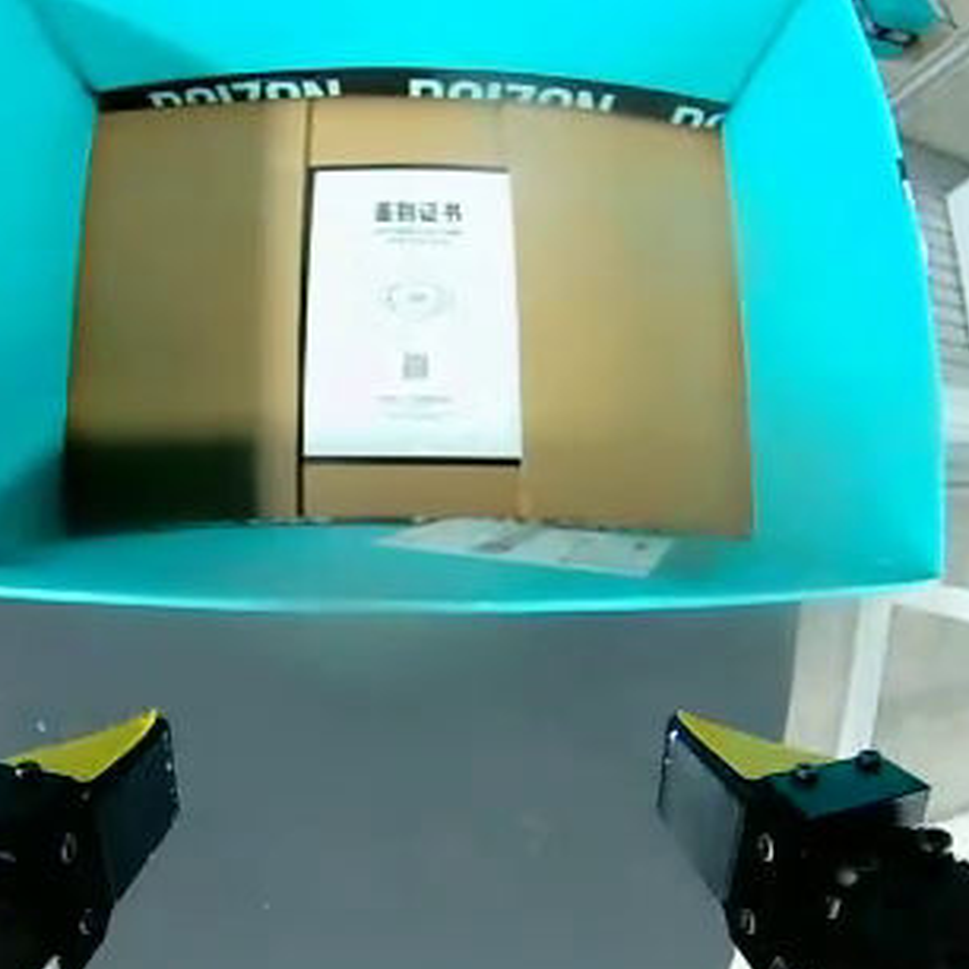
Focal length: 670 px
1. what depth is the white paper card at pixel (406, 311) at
34.4 cm
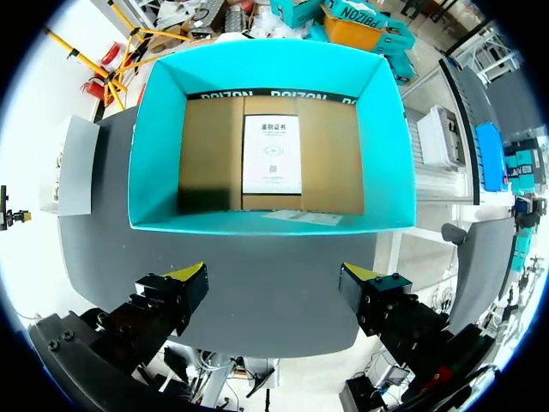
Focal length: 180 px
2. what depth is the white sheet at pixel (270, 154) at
34.5 cm
